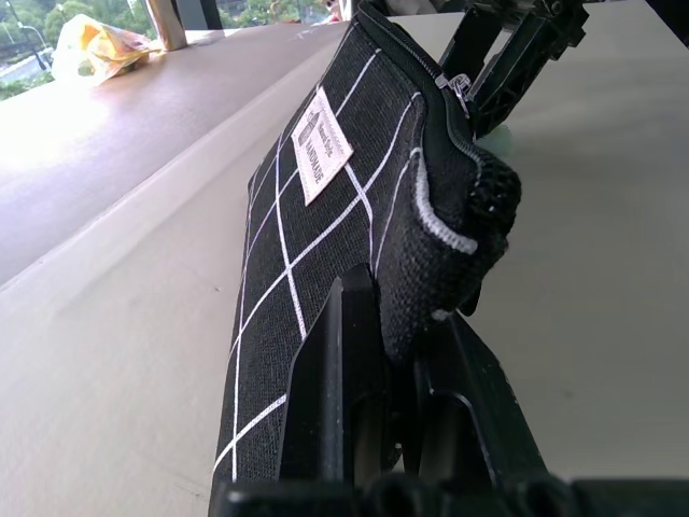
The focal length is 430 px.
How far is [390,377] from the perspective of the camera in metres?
0.07

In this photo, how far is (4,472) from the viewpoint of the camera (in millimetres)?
128

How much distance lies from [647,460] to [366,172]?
11.1cm

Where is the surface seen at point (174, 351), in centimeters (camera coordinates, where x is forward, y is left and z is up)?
(15.8, 6.3, -3.4)

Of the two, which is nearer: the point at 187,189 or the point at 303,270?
the point at 303,270

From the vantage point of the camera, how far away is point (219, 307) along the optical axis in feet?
0.57

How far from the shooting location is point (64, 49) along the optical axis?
0.48m

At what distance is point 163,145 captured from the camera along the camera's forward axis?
0.31m

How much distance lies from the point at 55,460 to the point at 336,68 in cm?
17.0

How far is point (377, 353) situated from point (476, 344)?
0.64 inches

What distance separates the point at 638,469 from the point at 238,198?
211 millimetres

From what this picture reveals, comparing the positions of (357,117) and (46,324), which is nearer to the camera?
(357,117)

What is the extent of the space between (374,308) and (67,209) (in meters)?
0.26

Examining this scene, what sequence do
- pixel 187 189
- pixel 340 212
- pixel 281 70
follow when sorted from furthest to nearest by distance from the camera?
pixel 281 70, pixel 187 189, pixel 340 212

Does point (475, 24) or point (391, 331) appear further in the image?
point (475, 24)

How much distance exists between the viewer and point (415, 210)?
2.65 inches

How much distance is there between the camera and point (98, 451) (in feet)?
0.43

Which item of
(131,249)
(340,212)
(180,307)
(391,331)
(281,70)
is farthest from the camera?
(281,70)

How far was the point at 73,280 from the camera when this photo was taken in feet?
0.65

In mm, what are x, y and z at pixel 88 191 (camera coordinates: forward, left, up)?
(270, 165, 45)

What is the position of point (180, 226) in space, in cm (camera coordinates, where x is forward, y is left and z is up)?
(22.4, 8.7, 1.8)

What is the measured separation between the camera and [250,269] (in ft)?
0.59

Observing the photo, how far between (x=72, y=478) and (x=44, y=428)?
1.00 inches
